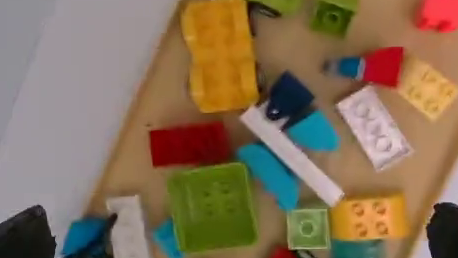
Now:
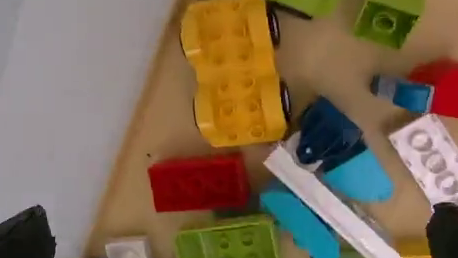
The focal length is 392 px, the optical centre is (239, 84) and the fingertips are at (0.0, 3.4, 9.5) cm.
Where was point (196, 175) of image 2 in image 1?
[187, 135]
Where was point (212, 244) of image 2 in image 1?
[197, 189]
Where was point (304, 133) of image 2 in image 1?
[272, 97]
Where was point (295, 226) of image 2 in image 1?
[264, 172]
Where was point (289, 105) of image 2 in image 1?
[262, 81]
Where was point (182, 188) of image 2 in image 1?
[175, 146]
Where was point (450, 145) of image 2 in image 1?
[384, 113]
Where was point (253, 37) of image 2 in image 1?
[236, 27]
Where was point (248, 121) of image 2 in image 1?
[230, 92]
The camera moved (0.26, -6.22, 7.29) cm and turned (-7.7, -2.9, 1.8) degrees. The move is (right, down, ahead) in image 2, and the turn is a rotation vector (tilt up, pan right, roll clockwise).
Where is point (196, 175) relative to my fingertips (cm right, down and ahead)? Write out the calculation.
In image 1: (187, 135)
Lens distortion: small
With the camera's turn undone = (187, 135) rotated by (7.7, 2.9, -1.8) degrees = (208, 83)
Disparity in y = 83 − 175 = -92 px
Pixels from centre = 83 − 84 = -1 px
Depth = (focal length × move down − pixels from centre × move ahead) / disparity = (392 × (-6.22) − (-1) × 7.29) / (-92) = (-2438.24 − (-7.29)) / (-92) = -2430.95 / (-92) = 26.4 cm
Right of the camera = (x − centre x) × depth / focal length = (196 − 239) × 26.4 / 392 = -2.9 cm
Down from the camera = (y − centre y) × depth / focal length = (175 − 84) × 26.4 / 392 = 6.1 cm
From the fingertips = (right, down, depth) − fingertips = (-2.9, 6.1, 26.4) − (0.0, 3.4, 9.5) = (-2.9, 2.7, 16.9) cm
Would closing now pinch that exact spot? no
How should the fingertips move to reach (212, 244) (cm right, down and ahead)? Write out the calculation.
In image 1: (197, 189)
Lens distortion: small
With the camera's turn undone = (197, 189) rotated by (7.7, 2.9, -1.8) degrees = (220, 135)
Disparity in y = 135 − 244 = -109 px
Pixels from centre = 135 − 84 = 51 px
Depth = (focal length × move down − pixels from centre × move ahead) / disparity = (392 × (-6.22) − 51 × 7.29) / (-109) = (-2438.24 − 371.79) / (-109) = -2810.03 / (-109) = 25.8 cm
Right of the camera = (x − centre x) × depth / focal length = (212 − 239) × 25.8 / 392 = -1.8 cm
Down from the camera = (y − centre y) × depth / focal length = (244 − 84) × 25.8 / 392 = 10.5 cm
From the fingertips = (right, down, depth) − fingertips = (-1.8, 10.5, 25.8) − (0.0, 3.4, 9.5) = (-1.8, 7.1, 16.3) cm
Would closing now pinch that exact spot? no
